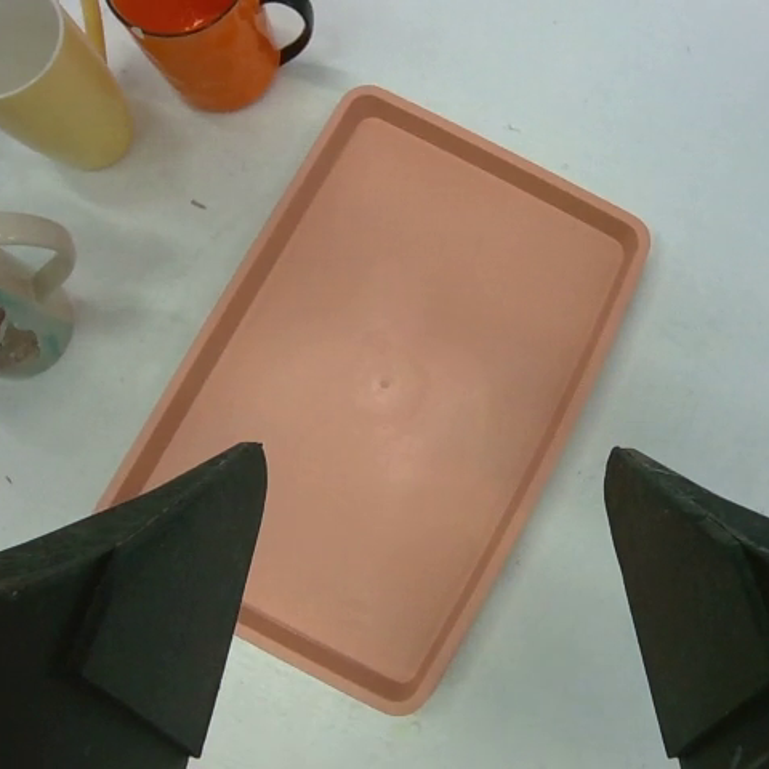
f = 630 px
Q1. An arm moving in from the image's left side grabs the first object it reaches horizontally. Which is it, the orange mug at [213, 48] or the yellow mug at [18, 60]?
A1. the yellow mug

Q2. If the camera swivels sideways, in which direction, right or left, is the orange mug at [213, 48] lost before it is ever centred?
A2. right

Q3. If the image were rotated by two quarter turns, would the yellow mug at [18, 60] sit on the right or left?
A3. right

